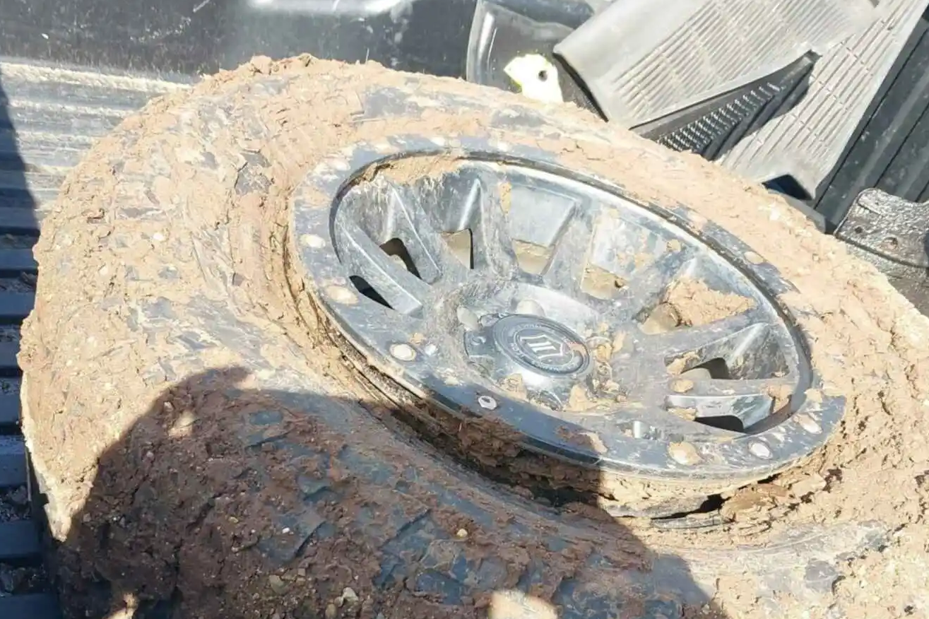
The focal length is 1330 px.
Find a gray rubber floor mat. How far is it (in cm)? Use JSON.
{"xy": [715, 23], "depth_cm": 163.9}
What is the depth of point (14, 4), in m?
1.522
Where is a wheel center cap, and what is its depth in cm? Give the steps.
Position in the image: (540, 345)
Endpoints: (492, 327), (586, 362)
Size in the image = sqrt((586 - 492)**2 + (362 - 327)**2) = 100 px
True size ~ 8.4 cm
Depth = focal length * true size / size in the image = 1330 * 8.4 / 100 = 111.7 cm
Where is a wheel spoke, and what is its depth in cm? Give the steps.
Position in the image: (707, 341)
Endpoints: (639, 353), (773, 327)
Size in the image = sqrt((773 - 639)**2 + (353 - 327)**2) = 136 px
True size ~ 12.0 cm
Depth = focal length * true size / size in the image = 1330 * 12.0 / 136 = 117.4 cm
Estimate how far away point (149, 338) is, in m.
0.859
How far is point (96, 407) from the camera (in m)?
0.838
